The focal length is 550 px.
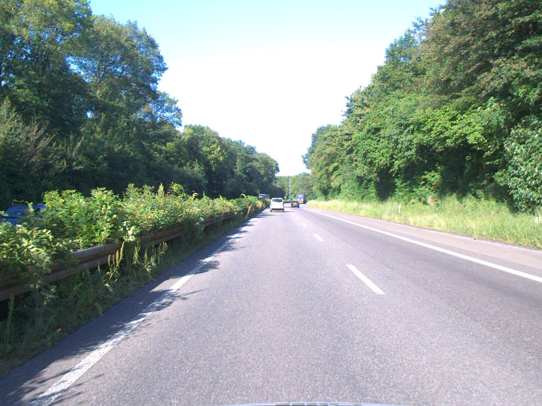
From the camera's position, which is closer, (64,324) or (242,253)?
(64,324)

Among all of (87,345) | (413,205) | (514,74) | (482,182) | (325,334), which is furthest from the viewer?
(413,205)

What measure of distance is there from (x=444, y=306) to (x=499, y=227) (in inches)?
572

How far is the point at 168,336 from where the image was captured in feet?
20.1

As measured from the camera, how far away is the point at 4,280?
19.0 ft

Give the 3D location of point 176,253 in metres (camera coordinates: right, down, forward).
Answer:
(-2.42, 1.25, 14.21)

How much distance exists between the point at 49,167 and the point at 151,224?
41.3 metres

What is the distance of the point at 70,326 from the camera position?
6.44 m

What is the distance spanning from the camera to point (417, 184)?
46.4 metres

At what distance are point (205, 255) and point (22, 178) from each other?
3170 centimetres

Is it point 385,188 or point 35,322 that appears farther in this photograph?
point 385,188

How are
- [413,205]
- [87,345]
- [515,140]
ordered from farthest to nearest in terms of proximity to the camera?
[413,205], [515,140], [87,345]

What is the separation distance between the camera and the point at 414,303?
797cm

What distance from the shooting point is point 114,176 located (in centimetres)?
5930

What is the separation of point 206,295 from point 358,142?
4945 centimetres

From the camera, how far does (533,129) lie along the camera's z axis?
23.0 meters

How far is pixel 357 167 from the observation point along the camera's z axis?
6868 centimetres

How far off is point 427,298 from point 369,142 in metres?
44.7

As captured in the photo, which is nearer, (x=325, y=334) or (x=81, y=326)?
(x=325, y=334)

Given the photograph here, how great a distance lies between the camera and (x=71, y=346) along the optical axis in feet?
18.7

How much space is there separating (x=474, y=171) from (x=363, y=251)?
67.9 ft

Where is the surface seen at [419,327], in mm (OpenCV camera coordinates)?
(1777, 1427, 6503)

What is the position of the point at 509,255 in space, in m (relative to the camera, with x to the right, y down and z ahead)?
(6.53, 1.39, 14.77)
